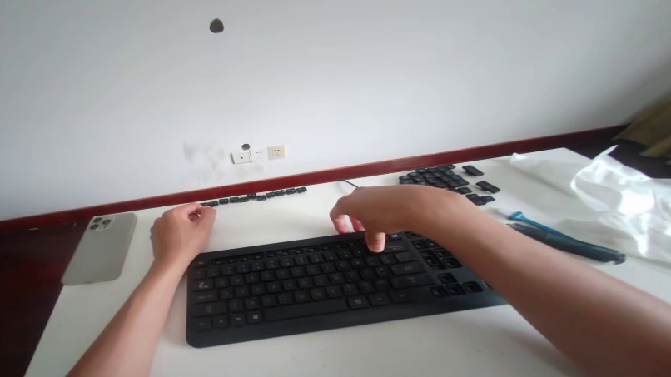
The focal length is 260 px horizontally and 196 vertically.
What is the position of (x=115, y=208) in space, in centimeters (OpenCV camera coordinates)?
(-129.1, 13.2, 124.8)

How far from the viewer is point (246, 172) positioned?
127.7 centimetres

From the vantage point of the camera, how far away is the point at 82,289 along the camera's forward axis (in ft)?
0.82

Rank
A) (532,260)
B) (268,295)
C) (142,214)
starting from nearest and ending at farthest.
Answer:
1. (532,260)
2. (268,295)
3. (142,214)

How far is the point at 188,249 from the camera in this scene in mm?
283

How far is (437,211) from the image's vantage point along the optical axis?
0.808ft

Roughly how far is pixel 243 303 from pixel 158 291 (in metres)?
0.10

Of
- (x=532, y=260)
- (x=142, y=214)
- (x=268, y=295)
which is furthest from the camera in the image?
(x=142, y=214)

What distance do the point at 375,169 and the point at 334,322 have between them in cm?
144.0

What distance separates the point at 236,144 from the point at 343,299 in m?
1.15

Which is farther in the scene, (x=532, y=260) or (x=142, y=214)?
(x=142, y=214)

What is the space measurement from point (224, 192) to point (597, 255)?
1514 mm

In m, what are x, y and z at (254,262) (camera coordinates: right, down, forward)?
(-0.101, 0.123, 0.304)

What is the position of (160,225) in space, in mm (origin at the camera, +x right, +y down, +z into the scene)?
(-233, 63, 298)

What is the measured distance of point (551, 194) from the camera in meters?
0.52

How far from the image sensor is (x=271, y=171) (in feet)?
4.42

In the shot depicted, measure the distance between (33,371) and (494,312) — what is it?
1.666 feet

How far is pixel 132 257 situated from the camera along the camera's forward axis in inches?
12.11

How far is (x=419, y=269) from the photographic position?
0.34 meters

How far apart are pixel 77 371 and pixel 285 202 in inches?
14.55

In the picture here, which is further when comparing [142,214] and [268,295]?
[142,214]

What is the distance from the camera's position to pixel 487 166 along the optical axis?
567 millimetres
